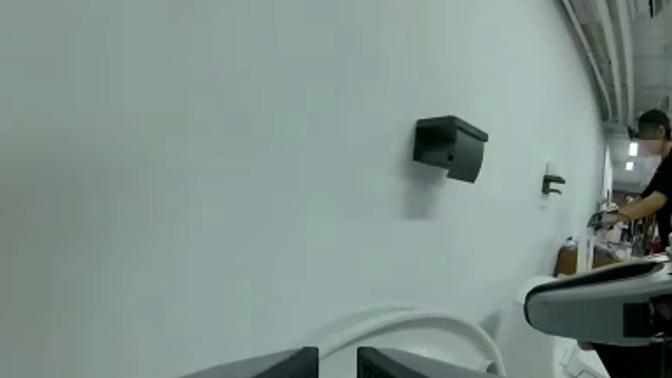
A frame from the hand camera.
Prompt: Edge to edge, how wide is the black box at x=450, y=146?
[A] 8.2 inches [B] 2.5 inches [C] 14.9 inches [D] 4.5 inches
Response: D

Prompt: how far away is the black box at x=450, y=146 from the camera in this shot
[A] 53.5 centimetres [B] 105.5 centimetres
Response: A

